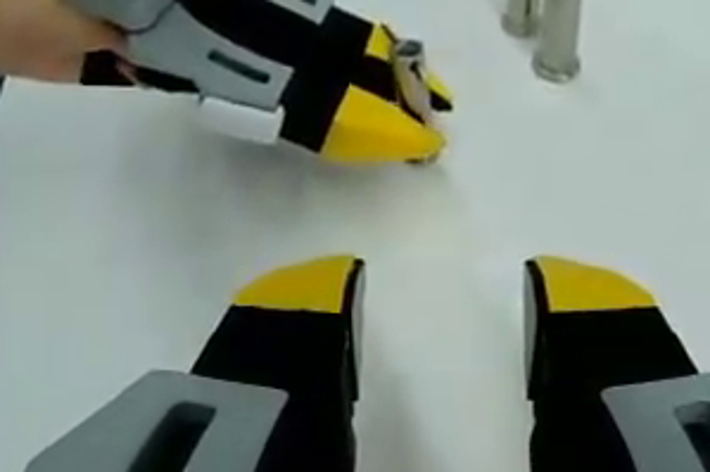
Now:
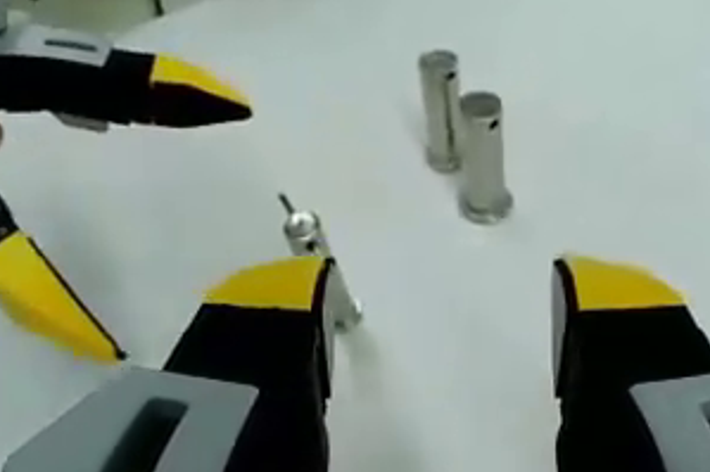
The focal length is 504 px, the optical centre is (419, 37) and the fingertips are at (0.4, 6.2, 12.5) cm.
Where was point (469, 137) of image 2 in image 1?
out of view
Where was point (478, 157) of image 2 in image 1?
[557, 17]
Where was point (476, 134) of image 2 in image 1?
out of view
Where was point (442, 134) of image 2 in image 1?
[521, 0]
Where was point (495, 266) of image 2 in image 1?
[563, 122]
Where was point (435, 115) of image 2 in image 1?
out of view
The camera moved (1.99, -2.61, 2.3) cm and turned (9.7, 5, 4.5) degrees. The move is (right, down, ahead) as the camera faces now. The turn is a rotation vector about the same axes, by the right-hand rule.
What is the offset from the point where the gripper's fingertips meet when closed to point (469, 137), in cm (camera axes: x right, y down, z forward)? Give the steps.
Match in image 1: out of view, so can't triangulate
Estimated depth ~ 20.7 cm
Right of the camera = (x - centre x) * depth / focal length = (469 - 419) * 20.7 / 504 = 2.1 cm
Down from the camera = (y - centre y) * depth / focal length = (137 - 37) * 20.7 / 504 = 4.1 cm
Offset = (right, down, depth) - fingertips = (2.1, 4.1, 20.7) - (0.4, 6.2, 12.5) = (1.7, -2.1, 8.2) cm
Would the fingertips close on that exact spot? no
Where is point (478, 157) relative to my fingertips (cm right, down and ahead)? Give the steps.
Match in image 1: (557, 17)
Lens distortion: too large to triangulate
Estimated depth ~ 21.0 cm
Right of the camera ~ 2.5 cm
Down from the camera ~ 5.2 cm
Offset = (right, down, depth) - fingertips = (2.5, 5.2, 21.0) - (0.4, 6.2, 12.5) = (2.1, -1.0, 8.5) cm
Would the fingertips close on that exact spot? no
